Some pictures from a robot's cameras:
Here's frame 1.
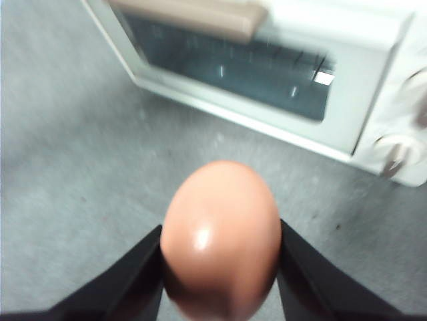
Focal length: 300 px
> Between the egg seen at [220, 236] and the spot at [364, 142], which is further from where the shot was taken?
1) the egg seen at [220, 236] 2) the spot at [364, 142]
2
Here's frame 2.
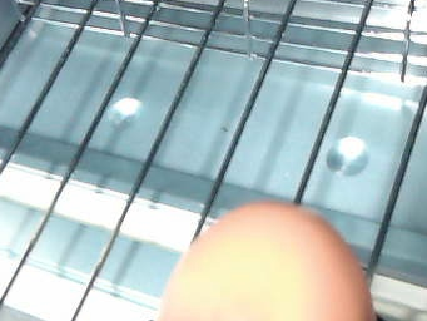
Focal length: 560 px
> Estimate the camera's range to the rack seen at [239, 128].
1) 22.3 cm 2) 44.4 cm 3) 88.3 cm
1
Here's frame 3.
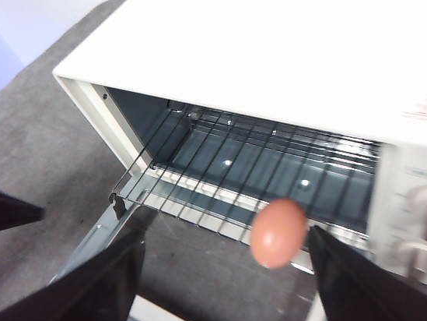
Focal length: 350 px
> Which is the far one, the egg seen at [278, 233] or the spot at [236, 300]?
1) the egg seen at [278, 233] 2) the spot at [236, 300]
2
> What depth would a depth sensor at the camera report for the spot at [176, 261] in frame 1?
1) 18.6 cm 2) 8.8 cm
2
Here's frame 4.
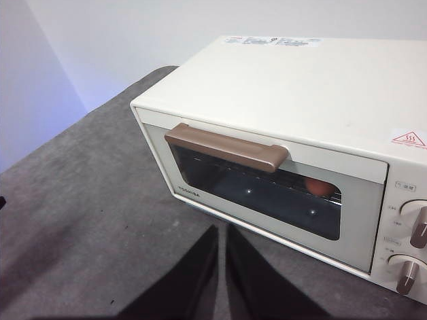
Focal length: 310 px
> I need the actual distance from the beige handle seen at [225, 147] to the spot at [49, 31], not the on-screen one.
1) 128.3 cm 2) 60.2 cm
1
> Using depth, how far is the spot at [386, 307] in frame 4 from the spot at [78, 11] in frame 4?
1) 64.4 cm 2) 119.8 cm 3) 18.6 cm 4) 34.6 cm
2
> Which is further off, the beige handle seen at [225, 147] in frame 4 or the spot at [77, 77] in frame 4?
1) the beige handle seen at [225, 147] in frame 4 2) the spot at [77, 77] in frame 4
2
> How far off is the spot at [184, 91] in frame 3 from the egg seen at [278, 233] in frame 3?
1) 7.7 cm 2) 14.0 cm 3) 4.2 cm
2
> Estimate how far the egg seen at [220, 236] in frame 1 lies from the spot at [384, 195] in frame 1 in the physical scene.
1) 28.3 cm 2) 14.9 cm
1
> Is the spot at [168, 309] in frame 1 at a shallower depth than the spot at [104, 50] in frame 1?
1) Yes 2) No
1
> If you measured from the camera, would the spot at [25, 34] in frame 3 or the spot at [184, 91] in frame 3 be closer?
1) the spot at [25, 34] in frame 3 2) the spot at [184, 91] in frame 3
2
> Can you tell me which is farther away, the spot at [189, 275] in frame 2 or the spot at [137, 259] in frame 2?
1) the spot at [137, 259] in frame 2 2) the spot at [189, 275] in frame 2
1
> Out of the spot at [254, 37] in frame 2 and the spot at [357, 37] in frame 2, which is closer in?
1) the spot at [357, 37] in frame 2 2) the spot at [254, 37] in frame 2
1
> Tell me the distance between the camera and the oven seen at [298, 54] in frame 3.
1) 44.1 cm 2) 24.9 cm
2
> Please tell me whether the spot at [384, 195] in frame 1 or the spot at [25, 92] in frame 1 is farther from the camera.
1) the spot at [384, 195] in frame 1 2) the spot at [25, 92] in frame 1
2
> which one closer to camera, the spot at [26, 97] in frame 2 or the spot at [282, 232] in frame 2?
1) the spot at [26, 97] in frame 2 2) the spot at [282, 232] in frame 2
2
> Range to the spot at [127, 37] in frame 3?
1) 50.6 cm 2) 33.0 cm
2
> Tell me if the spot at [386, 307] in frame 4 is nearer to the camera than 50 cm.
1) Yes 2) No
1
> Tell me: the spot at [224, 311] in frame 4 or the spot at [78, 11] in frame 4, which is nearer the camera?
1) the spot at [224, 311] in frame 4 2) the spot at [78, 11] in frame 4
1
